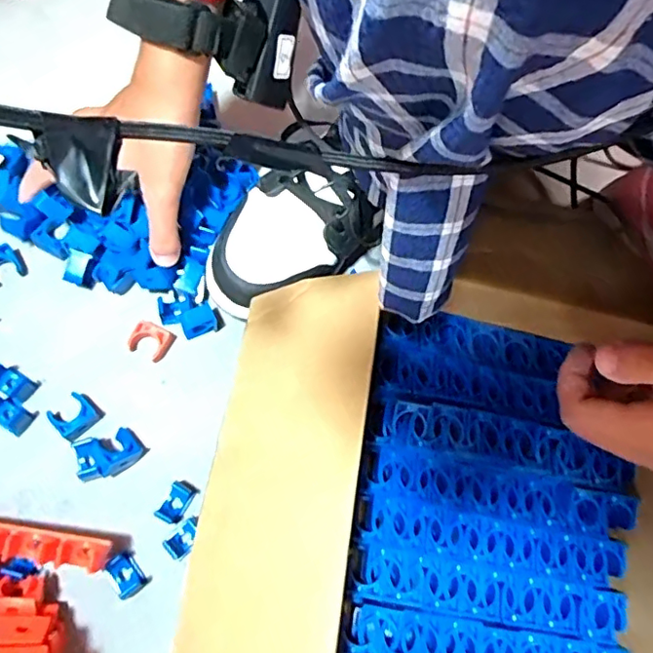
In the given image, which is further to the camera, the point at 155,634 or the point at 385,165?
the point at 155,634

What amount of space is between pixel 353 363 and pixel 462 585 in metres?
0.161

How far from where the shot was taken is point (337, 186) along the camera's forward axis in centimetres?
40.1

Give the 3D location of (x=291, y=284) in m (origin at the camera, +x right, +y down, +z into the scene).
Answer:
(-0.024, -0.030, 0.389)

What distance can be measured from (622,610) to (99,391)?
0.380 meters

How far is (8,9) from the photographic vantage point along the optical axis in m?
0.509

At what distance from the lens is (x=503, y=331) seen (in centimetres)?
40.5

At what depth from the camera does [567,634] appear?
0.353 meters

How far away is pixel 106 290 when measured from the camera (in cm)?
41.9

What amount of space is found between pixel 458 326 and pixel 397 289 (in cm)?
11.4

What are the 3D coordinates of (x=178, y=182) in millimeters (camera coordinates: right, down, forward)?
(-97, -95, 368)

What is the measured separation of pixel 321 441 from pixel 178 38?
0.787ft

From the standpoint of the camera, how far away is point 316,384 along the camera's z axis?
1.107 feet

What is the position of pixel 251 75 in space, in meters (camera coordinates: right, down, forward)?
(-0.045, -0.151, 0.335)

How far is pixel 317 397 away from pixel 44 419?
0.639ft

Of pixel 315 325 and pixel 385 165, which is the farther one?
pixel 315 325

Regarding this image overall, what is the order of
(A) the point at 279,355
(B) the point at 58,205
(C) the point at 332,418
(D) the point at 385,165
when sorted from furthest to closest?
(B) the point at 58,205, (A) the point at 279,355, (C) the point at 332,418, (D) the point at 385,165

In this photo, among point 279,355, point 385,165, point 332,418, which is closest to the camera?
point 385,165

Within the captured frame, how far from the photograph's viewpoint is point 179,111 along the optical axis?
0.339 meters

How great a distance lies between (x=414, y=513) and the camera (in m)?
0.365

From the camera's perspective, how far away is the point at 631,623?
35.6 centimetres

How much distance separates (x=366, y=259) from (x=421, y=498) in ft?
0.644
